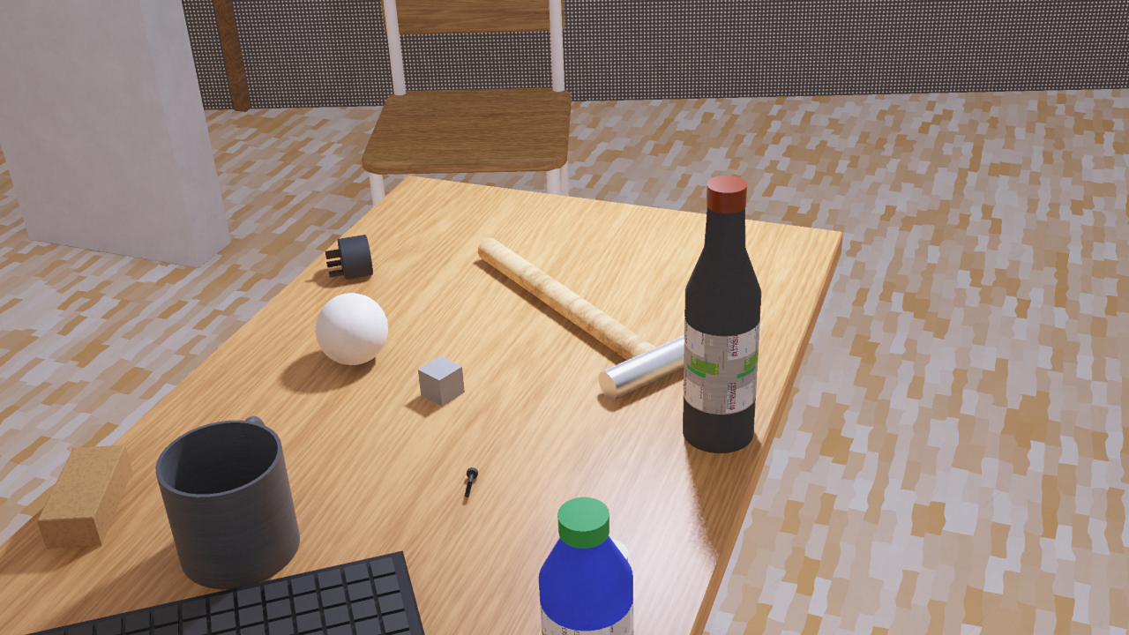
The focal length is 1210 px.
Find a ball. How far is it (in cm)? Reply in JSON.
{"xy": [351, 329], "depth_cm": 109.4}
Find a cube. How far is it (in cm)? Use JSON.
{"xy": [441, 380], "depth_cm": 106.1}
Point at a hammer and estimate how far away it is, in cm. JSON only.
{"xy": [594, 323], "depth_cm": 114.2}
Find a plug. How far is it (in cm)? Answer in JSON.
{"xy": [351, 257], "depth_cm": 125.0}
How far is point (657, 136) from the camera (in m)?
3.774
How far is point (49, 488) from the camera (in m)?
2.401
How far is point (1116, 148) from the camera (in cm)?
357.0
